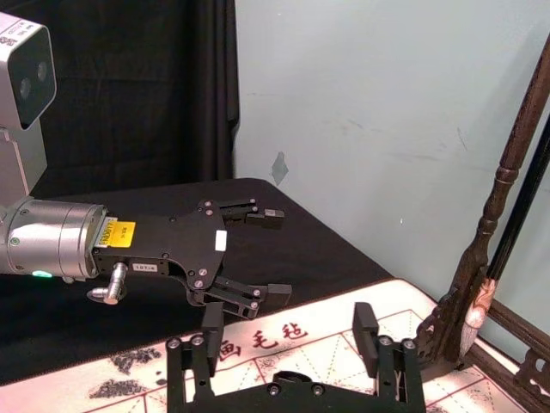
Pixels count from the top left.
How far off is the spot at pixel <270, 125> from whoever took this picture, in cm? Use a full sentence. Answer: The camera sees the spot at pixel <270, 125> at a depth of 72.9 centimetres.
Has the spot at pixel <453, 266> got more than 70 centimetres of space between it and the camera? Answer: No
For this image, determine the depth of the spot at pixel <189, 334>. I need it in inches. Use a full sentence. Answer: The distance from the camera to the spot at pixel <189, 334> is 13.3 inches.
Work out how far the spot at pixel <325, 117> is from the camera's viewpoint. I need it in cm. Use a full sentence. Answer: The depth of the spot at pixel <325, 117> is 56.8 centimetres.
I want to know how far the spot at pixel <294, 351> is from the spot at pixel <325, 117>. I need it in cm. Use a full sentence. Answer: distance from the spot at pixel <294, 351> to the spot at pixel <325, 117> is roughly 38.0 centimetres
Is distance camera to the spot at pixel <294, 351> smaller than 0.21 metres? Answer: No
